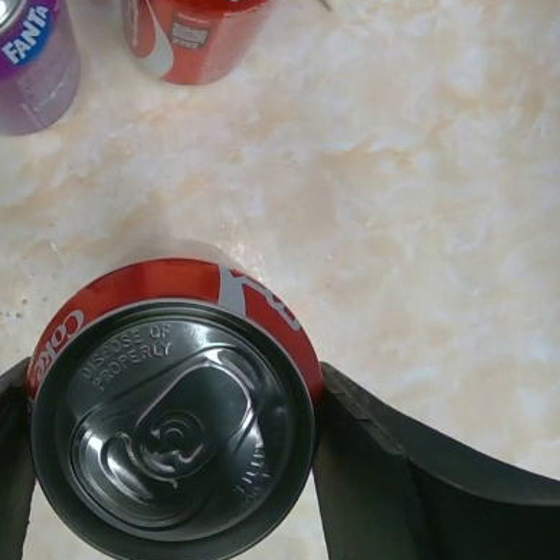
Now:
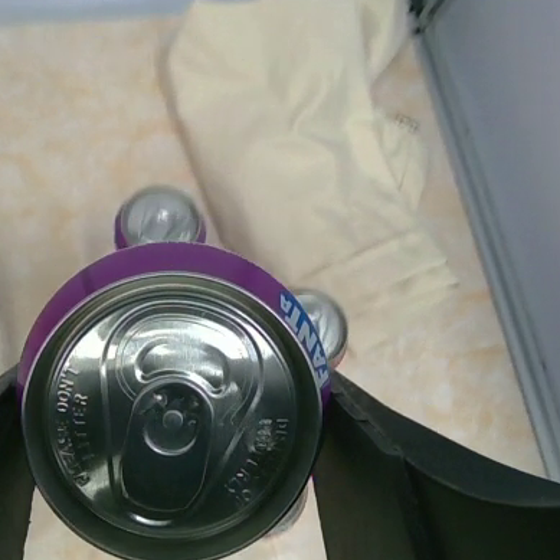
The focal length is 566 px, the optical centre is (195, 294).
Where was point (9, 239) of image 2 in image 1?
out of view
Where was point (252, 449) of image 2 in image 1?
moved
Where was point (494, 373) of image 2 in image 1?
[556, 26]
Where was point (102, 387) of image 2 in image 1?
moved
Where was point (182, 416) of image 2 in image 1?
moved
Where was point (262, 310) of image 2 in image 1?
moved
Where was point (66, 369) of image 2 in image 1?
moved
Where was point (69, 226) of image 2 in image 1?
out of view
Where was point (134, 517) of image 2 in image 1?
moved
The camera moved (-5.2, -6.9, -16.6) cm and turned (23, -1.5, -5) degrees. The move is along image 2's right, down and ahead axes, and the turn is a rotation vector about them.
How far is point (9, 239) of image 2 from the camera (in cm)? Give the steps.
In image 1: out of view, so can't triangulate
Depth ≈ 48.8 cm
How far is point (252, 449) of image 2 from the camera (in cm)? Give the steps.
In image 1: it moved, so can't triangulate
Depth ≈ 10.6 cm
